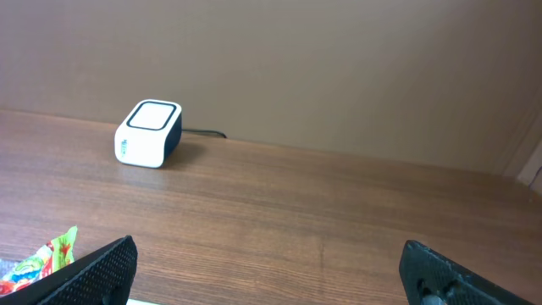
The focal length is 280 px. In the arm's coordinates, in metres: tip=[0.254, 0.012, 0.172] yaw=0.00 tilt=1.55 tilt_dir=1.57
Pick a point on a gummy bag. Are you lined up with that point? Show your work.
Gummy bag: pixel (53, 257)
Where the gripper would land if lowered vertically: below the image
Offset right in the image ≈ -0.193 m
Offset up in the image ≈ 0.123 m
Image right, in the arm's axes = (cos(yaw), sin(yaw)) = (cos(0.00), sin(0.00)) = (1.000, 0.000)
Image up, in the arm's axes = (-sin(yaw), cos(yaw)) = (0.000, 1.000)
Move = offset right * image right + offset up * image up = -0.193 * (1.000, 0.000) + 0.123 * (0.000, 1.000) = (-0.193, 0.123) m
Goal = tip + move = (0.254, 0.012) + (-0.193, 0.123) = (0.061, 0.135) m
Distance to move = sqrt((-0.193)^2 + 0.123^2) = 0.229 m
Lined up (within 0.02 m)? 0.229 >= 0.02, so no
